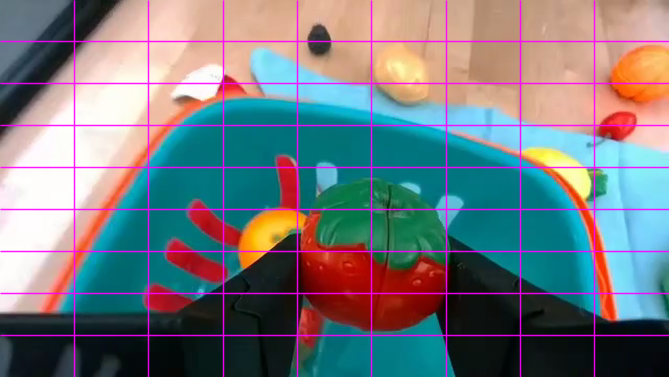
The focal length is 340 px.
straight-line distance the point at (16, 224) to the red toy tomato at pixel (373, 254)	298 millimetres.
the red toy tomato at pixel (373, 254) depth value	81 millimetres.
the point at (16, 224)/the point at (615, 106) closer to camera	The point at (16, 224).
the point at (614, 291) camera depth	233 millimetres.
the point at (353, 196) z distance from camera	94 millimetres.
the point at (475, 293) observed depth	74 millimetres.
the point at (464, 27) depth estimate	366 millimetres.
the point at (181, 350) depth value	35 millimetres.
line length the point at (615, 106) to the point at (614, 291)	185 millimetres.
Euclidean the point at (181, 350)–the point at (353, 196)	64 millimetres.
